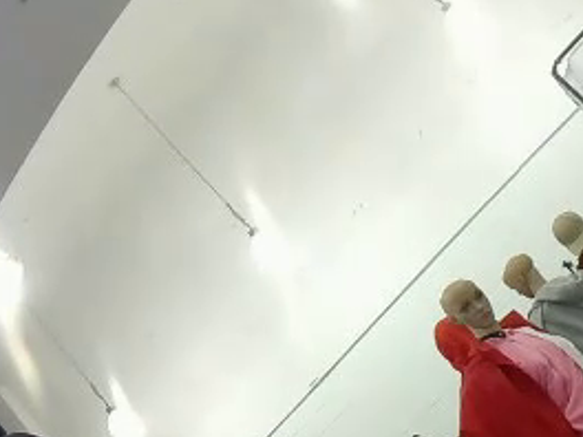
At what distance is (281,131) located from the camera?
5707 mm

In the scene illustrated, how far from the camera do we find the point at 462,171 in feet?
17.272

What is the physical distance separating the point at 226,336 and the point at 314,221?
1.118 meters

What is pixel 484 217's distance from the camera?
522.6 centimetres

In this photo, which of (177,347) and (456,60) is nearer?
(456,60)

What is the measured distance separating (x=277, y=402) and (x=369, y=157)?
75.88 inches

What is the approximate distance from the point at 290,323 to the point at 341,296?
1.449 ft

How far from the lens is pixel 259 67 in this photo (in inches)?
226.02

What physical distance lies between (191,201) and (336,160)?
1176mm

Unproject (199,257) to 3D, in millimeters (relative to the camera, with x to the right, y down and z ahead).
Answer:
(-693, 277, 5987)

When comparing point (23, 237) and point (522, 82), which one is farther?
point (23, 237)

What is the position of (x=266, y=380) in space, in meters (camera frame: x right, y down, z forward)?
(-0.203, 1.196, 5.850)

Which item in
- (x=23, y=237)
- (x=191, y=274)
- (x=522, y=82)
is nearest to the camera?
(x=522, y=82)

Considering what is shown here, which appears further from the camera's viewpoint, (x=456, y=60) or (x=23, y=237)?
(x=23, y=237)

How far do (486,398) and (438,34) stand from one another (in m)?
3.520

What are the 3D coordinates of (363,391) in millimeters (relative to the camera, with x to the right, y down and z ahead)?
(499, 1227, 5540)

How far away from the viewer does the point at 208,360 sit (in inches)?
236.92

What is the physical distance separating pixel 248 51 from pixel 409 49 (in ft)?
3.885

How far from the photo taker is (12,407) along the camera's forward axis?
22.456 ft

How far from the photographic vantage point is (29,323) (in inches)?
261.42

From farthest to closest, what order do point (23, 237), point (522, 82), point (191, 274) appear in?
point (23, 237)
point (191, 274)
point (522, 82)

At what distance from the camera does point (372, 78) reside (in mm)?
5466

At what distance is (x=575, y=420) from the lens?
2.241 metres
